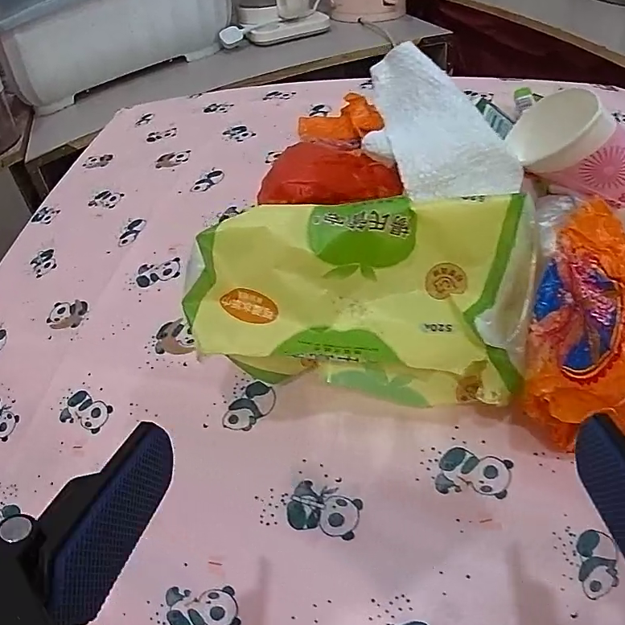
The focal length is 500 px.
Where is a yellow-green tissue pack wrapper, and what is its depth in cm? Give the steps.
Pixel: (401, 300)
Edges: (184, 307), (530, 298)
Span in the image = sqrt((530 - 184)^2 + (307 - 298)^2) = 346 px
Real span ≈ 15.6 cm
Distance = focal length * real span / span in the image = 500 * 15.6 / 346 = 22.5 cm
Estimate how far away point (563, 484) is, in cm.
20.5
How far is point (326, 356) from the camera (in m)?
0.223
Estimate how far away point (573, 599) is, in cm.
16.5
